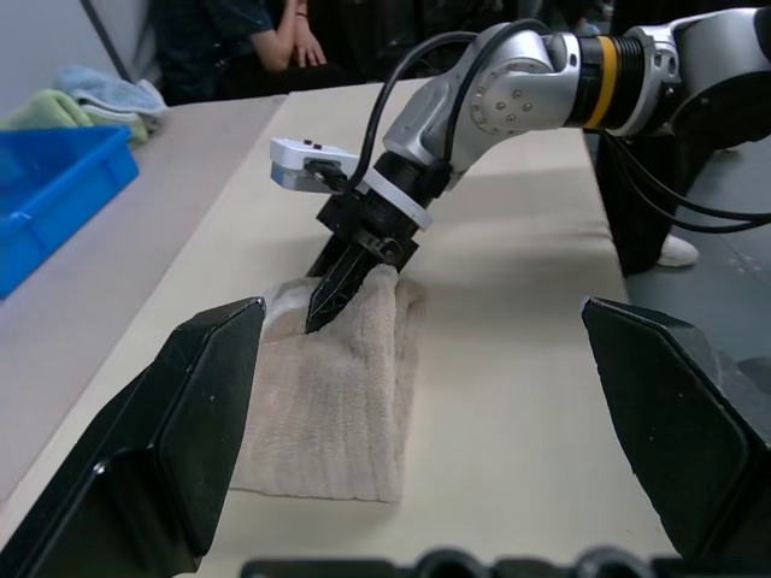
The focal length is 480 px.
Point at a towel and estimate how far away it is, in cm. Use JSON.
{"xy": [49, 108], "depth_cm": 59.9}
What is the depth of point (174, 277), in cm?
42.4
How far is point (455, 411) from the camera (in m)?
0.278
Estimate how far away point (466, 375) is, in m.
0.294
